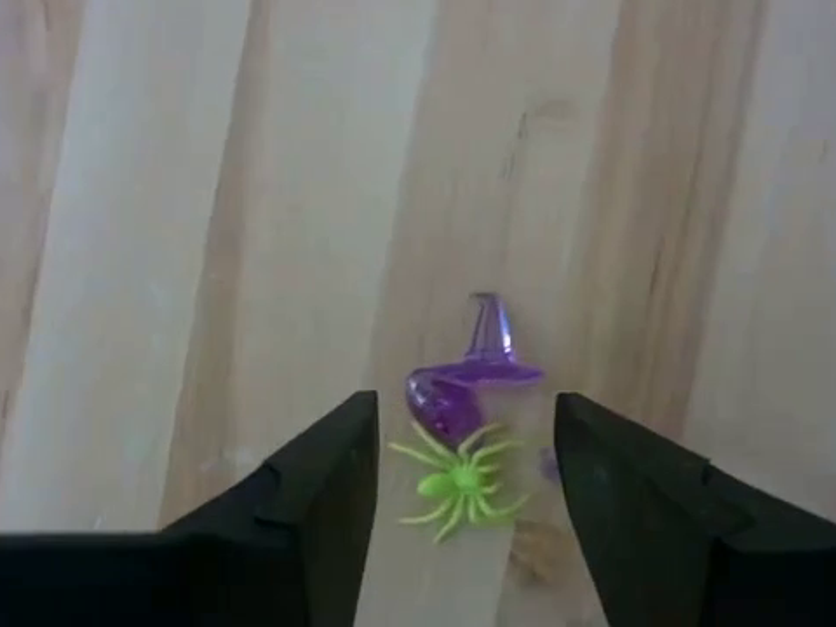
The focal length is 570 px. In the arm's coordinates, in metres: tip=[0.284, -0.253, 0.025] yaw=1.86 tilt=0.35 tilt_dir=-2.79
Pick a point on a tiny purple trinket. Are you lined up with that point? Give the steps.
Tiny purple trinket: pixel (441, 385)
Where the gripper would land: (463, 397)
Error right in the picture ~ -0.005 m
Error up in the picture ~ 0.003 m
Picture right, in the arm's axes = (cos(yaw), sin(yaw)) = (cos(1.86), sin(1.86)) = (-0.285, 0.958)
Picture up, in the arm's axes = (-sin(yaw), cos(yaw)) = (-0.958, -0.285)
Move = error right * picture right + error up * picture up = -0.005 * (-0.285, 0.958) + 0.003 * (-0.958, -0.285) = (-0.001, -0.006) m
Target = tip + move = (0.284, -0.253) + (-0.001, -0.006) = (0.283, -0.259) m
Length of the move = sqrt((-0.001)**2 + (-0.006)**2) = 0.006 m
Lined up (within 0.02 m)? 0.006 < 0.02, so yes
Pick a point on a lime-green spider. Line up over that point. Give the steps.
Lime-green spider: pixel (460, 485)
Where the gripper would land: (463, 397)
Error right in the picture ~ -0.001 m
Error up in the picture ~ -0.022 m
Picture right, in the arm's axes = (cos(yaw), sin(yaw)) = (cos(1.86), sin(1.86)) = (-0.285, 0.958)
Picture up, in the arm's axes = (-sin(yaw), cos(yaw)) = (-0.958, -0.285)
Move = error right * picture right + error up * picture up = -0.001 * (-0.285, 0.958) + (-0.022) * (-0.958, -0.285) = (0.021, 0.005) m
Target = tip + move = (0.284, -0.253) + (0.021, 0.005) = (0.305, -0.248) m
Length of the move = sqrt(0.021**2 + 0.005**2) = 0.022 m
Lined up before the move (within 0.02 m)? 0.022 >= 0.02, so no
